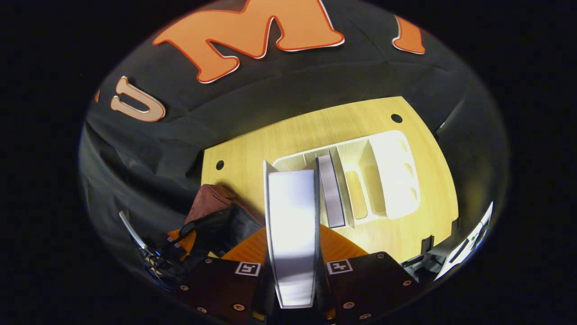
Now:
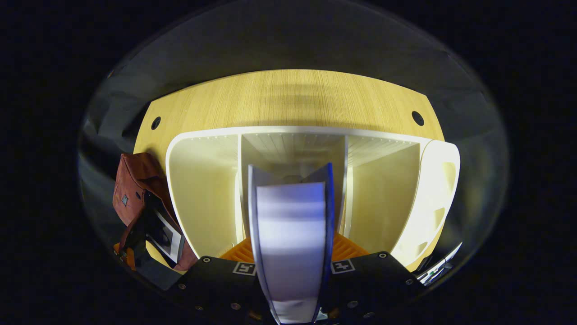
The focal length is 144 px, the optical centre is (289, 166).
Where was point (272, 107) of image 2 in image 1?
[302, 139]
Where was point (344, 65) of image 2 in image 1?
[334, 102]
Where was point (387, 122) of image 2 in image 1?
[372, 129]
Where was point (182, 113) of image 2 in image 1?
[243, 154]
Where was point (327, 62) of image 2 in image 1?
[323, 104]
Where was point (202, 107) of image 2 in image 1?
[257, 148]
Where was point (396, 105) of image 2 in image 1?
[376, 114]
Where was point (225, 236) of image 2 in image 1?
hidden
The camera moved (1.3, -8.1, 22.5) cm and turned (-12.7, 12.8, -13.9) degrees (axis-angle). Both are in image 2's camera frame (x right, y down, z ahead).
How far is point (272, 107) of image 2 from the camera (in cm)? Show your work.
Same point in image 1: (302, 139)
Lens distortion: too large to triangulate
Estimated depth ≈ 30.1 cm
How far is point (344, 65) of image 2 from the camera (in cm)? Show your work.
Same point in image 1: (334, 102)
Lens distortion: too large to triangulate
Estimated depth ≈ 25.9 cm
